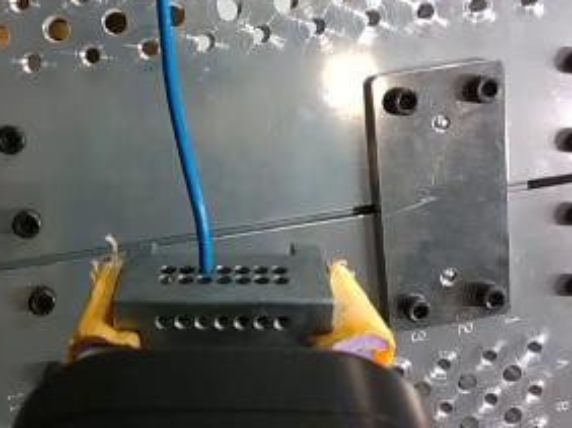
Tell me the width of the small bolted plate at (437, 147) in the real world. Around 5.0 centimeters across.
